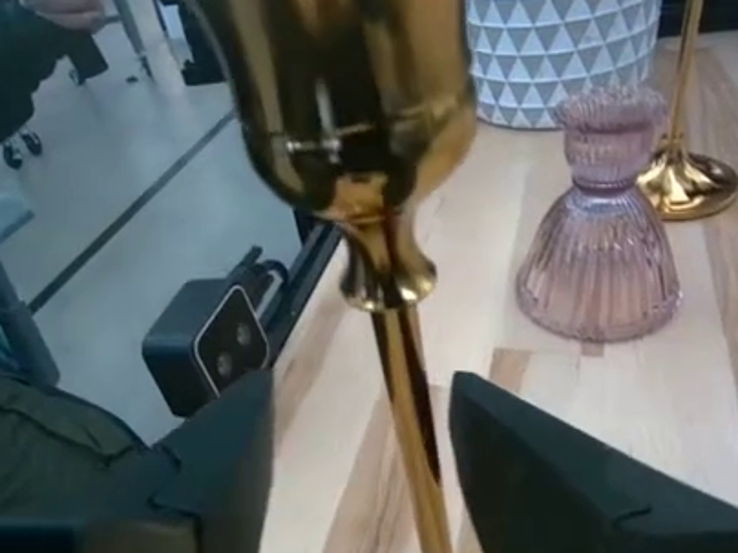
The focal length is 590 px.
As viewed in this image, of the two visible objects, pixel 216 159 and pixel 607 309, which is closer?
pixel 607 309

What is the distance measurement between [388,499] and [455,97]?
17.9 cm

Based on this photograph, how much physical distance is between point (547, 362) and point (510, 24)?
235mm

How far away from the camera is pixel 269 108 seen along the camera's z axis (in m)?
0.06

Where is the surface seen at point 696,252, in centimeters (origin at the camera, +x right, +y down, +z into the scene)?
(15.2, -1.1, 29.4)

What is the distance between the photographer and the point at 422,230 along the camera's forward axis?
1.140 ft

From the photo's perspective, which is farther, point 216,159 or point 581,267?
point 216,159

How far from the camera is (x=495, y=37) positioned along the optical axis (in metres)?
0.40

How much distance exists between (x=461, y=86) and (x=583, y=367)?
0.21 meters

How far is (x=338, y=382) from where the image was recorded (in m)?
0.26

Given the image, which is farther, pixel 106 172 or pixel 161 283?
pixel 106 172

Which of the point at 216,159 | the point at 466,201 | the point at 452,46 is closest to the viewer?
the point at 452,46

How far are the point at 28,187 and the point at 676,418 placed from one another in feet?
10.18

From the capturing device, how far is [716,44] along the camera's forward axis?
48.5cm

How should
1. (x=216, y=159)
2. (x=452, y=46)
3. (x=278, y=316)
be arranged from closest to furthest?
(x=452, y=46) → (x=278, y=316) → (x=216, y=159)

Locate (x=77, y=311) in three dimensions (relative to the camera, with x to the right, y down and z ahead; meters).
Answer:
(-0.941, 0.112, 1.821)

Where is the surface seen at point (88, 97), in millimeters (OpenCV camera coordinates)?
(-1836, -1172, 3729)

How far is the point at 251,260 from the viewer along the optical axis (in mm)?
282

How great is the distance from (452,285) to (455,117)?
0.24 metres

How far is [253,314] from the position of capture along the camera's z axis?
25.7 centimetres

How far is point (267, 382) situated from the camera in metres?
0.10

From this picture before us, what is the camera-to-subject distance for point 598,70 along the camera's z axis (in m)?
0.39

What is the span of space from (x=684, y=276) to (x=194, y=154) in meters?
2.65
